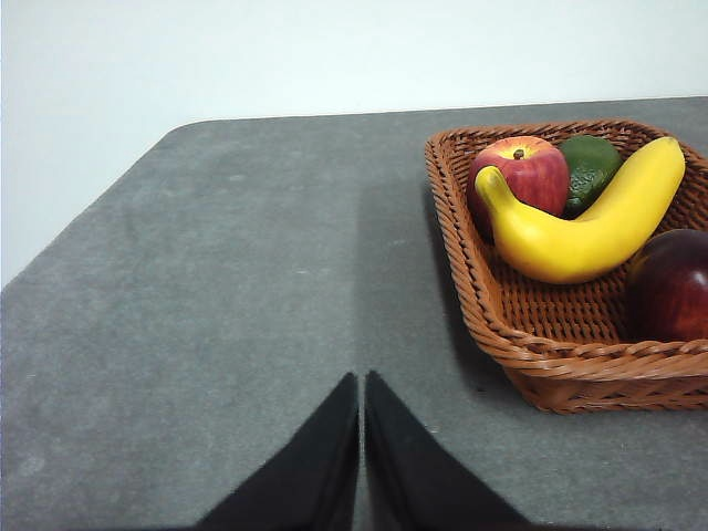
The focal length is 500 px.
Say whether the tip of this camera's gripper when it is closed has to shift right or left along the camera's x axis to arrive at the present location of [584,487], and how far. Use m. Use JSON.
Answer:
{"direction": "right", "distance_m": 0.097}

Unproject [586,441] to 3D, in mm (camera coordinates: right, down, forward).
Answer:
(107, 84, 241)

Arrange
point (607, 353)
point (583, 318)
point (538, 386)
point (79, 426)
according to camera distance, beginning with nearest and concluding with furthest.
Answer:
point (607, 353) < point (538, 386) < point (79, 426) < point (583, 318)

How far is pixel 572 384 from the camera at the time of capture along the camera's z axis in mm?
227

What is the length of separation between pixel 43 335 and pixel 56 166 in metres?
0.514

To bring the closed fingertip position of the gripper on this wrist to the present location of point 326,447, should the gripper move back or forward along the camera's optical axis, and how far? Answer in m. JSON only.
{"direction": "back", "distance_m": 0.037}

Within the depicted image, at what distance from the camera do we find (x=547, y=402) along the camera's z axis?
245 millimetres

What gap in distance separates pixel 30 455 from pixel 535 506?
24.2 cm

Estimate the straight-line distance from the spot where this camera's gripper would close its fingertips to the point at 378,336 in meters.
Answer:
0.188

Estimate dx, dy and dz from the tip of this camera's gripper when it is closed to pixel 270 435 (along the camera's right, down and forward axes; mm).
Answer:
(-47, 55, 130)

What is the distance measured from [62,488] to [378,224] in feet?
0.943

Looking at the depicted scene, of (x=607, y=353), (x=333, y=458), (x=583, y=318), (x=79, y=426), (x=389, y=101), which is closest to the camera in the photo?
(x=333, y=458)

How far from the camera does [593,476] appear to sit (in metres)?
0.226

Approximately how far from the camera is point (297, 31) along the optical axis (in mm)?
645

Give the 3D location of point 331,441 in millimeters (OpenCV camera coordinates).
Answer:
(-5, 31, 88)

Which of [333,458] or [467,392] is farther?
[467,392]

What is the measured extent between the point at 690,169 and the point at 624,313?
0.443 feet

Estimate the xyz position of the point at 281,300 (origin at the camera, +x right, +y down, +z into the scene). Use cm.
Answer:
(-5.6, 2.4, 34.8)

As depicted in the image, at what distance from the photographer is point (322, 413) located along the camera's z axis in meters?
0.100

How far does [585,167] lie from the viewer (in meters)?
0.368

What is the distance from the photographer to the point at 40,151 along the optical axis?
2.387 ft

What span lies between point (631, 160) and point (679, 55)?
0.436 meters

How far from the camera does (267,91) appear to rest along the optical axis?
0.684 meters

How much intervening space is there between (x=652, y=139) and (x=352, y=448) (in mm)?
405

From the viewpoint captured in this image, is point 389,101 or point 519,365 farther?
point 389,101

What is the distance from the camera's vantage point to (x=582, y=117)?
64.1 cm

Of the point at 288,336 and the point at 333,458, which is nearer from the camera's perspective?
the point at 333,458
